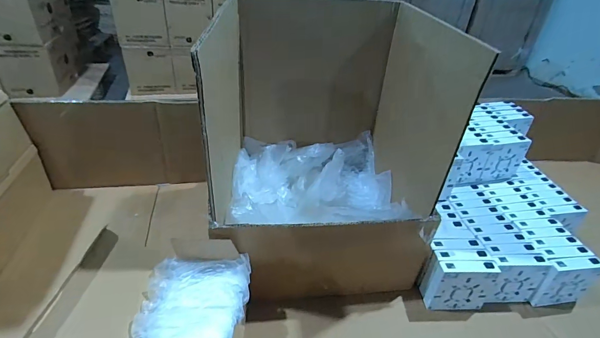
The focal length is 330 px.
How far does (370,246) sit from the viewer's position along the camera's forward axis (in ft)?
1.649

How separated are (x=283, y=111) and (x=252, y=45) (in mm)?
139

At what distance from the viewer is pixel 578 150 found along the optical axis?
1.009 metres

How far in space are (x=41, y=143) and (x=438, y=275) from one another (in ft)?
2.339

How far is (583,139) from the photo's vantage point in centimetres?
97.3

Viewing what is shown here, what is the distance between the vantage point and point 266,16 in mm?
546

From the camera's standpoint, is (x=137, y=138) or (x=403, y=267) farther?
(x=137, y=138)

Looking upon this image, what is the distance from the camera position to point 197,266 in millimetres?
410

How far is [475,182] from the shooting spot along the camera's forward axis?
2.064 ft

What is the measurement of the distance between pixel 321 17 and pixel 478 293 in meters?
0.499

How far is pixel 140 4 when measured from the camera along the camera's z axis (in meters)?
2.178

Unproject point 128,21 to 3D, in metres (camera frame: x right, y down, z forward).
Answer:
(-1.122, -0.970, 2.199)

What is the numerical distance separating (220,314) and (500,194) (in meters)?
0.533

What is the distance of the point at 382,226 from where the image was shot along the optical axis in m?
0.496

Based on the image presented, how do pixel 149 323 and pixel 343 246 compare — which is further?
pixel 343 246

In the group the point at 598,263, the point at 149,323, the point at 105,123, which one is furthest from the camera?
the point at 105,123

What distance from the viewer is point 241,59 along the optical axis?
1.861 feet

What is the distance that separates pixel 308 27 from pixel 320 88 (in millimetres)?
116

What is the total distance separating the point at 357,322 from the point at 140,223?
16.15 inches

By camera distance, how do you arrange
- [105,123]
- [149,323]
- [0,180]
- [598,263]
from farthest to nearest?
[105,123]
[0,180]
[598,263]
[149,323]

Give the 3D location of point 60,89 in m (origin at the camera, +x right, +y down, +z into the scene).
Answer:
(-1.697, -0.562, 2.400)

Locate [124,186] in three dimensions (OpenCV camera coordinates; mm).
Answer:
(-356, 36, 682)

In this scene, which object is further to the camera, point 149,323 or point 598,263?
point 598,263
